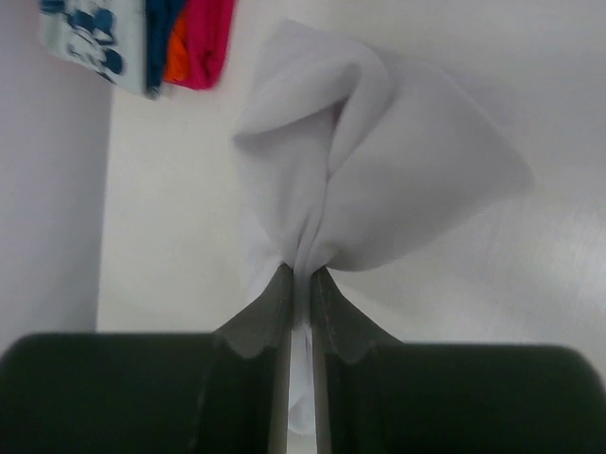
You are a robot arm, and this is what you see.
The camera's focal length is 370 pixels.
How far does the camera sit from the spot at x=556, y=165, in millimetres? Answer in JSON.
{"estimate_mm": 250}
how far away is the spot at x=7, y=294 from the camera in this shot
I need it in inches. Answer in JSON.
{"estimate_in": 20.1}
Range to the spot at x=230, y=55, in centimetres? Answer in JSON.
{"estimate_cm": 38.1}
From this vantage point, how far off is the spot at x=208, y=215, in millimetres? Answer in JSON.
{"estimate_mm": 423}
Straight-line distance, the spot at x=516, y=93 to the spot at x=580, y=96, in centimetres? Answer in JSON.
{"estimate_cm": 3.8}
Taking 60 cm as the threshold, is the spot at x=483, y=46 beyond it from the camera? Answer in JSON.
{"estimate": false}
